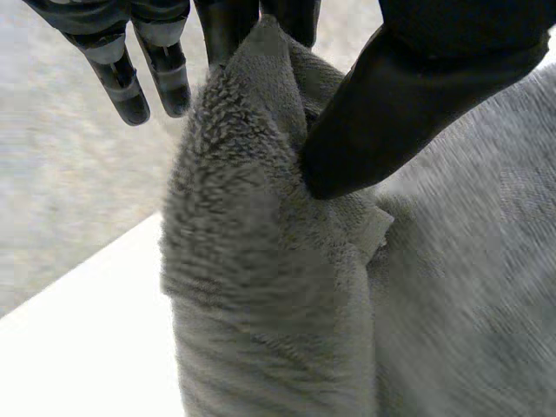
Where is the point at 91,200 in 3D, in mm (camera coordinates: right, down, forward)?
(-310, -19, 562)

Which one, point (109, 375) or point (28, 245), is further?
point (28, 245)

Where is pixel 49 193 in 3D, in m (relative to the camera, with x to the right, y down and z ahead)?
(-0.358, -0.028, 0.529)

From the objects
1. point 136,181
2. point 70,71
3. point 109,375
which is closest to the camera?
point 109,375

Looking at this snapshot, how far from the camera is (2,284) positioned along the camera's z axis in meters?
0.518

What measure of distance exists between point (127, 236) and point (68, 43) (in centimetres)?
31.0

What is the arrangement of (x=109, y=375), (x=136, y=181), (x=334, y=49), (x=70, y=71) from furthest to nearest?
(x=334, y=49), (x=136, y=181), (x=70, y=71), (x=109, y=375)

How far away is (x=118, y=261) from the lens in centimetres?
50.8

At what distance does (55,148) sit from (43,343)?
0.291m

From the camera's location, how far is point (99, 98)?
1.779 feet

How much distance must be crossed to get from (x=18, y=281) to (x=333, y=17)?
0.784 m

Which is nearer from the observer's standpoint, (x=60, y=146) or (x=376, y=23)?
(x=60, y=146)

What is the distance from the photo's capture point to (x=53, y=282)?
1.816 ft

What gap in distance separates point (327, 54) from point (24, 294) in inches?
29.02

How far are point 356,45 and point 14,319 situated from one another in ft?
2.776

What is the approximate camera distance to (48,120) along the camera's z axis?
1.682ft

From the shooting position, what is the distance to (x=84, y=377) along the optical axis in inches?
12.10

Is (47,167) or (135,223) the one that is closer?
(47,167)

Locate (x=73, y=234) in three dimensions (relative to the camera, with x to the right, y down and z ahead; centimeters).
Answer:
(-33.8, 3.9, 55.7)

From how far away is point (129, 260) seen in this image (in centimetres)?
49.2

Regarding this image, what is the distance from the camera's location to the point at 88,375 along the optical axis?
0.307 metres

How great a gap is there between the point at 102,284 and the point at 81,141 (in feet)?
0.779

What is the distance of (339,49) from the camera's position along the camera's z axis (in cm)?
77.0
